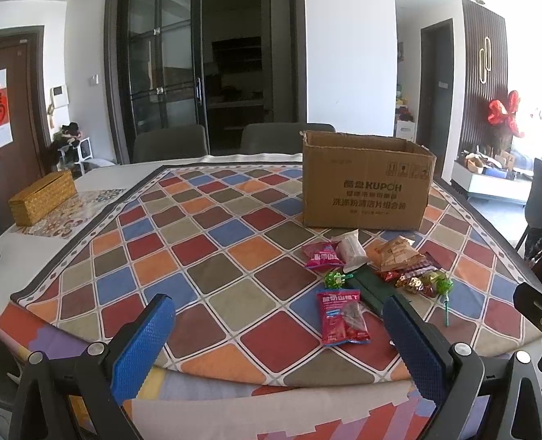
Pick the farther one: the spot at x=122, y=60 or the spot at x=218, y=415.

The spot at x=122, y=60.

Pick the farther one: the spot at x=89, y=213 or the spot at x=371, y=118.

The spot at x=371, y=118.

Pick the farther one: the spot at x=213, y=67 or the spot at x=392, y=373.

The spot at x=213, y=67.

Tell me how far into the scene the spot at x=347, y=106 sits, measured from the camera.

4.7 ft.

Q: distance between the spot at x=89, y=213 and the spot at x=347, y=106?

4.9 ft.

